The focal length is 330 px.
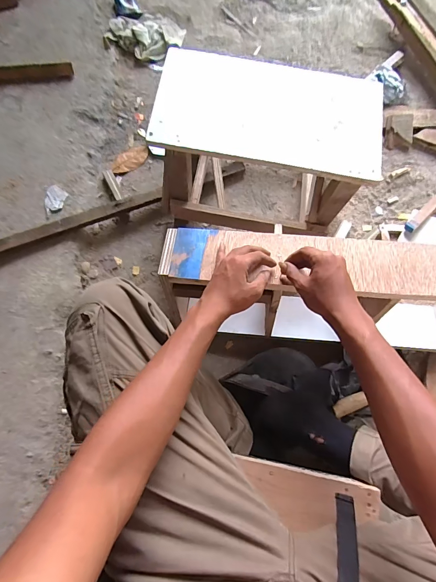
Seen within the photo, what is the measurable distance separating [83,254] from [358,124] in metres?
0.656

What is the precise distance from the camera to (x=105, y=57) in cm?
96.2

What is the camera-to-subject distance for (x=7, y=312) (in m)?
0.744

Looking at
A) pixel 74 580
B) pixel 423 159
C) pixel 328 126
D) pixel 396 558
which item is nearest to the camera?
pixel 74 580

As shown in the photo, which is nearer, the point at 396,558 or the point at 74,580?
the point at 74,580

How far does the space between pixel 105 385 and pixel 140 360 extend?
5.2 cm

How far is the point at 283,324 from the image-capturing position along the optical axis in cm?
73.7

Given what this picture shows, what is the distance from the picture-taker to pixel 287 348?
74.0 centimetres

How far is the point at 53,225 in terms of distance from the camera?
77.8 cm

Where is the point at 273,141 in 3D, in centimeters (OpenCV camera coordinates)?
(10.1, -27.3, 60.8)

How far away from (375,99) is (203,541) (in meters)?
0.775

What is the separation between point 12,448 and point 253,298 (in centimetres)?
58.2

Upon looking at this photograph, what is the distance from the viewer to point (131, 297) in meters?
0.469

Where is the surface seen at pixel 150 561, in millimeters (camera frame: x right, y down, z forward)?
(-73, 293, 360)

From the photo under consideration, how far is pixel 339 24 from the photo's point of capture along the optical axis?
104.6 centimetres

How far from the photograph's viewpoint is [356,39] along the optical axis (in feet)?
3.392

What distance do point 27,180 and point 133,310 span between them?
622 mm

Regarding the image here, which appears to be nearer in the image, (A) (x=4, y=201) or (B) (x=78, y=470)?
(B) (x=78, y=470)

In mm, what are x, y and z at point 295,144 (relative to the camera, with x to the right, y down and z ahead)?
(142, -269, 610)

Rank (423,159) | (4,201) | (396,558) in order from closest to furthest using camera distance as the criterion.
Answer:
(396,558)
(4,201)
(423,159)

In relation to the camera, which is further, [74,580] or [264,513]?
[264,513]

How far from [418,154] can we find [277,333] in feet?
2.162

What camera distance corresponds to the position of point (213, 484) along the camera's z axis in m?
0.402
